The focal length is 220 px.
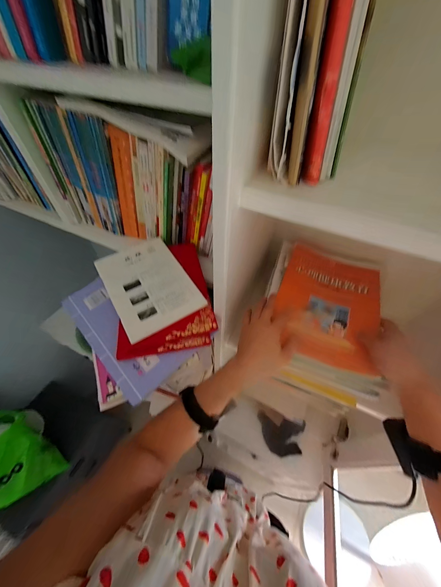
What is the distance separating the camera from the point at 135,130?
1.202 ft

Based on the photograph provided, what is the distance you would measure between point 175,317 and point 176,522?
253 mm

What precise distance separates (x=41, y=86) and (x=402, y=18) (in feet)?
2.041

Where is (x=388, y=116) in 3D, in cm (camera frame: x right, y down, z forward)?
(34.3, -36.3, 45.6)

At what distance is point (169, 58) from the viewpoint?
304 millimetres

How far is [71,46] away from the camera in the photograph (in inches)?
13.10

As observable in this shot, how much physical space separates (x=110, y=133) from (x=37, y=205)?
18.05 inches

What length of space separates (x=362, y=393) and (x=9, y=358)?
123.0 cm

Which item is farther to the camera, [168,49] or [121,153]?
[121,153]

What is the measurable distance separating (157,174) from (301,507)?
5.123 feet

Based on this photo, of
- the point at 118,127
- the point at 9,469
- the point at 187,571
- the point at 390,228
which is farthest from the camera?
the point at 9,469

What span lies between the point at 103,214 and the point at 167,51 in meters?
0.346

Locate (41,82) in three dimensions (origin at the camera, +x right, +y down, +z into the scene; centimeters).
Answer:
(-29.3, -34.5, 36.4)

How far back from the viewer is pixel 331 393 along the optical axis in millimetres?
407

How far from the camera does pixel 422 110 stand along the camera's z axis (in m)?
0.423

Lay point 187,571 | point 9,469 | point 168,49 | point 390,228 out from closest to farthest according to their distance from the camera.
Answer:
point 187,571 → point 168,49 → point 390,228 → point 9,469

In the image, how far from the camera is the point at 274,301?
0.418 meters

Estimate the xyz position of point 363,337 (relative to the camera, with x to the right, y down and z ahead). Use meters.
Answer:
(0.228, 0.069, 0.353)

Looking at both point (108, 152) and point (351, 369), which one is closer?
point (351, 369)

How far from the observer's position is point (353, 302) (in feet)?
1.414

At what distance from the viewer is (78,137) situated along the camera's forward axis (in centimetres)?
40.8

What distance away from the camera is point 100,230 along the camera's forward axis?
0.585m

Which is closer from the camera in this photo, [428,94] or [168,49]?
[168,49]
